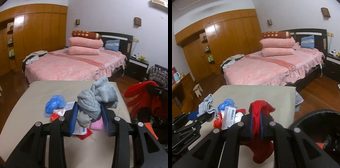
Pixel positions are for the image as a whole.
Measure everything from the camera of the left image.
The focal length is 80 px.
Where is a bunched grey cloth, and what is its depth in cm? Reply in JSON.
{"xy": [96, 99], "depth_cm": 11.0}
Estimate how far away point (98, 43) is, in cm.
129.7
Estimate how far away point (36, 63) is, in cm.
98.1
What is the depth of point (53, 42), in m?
2.742
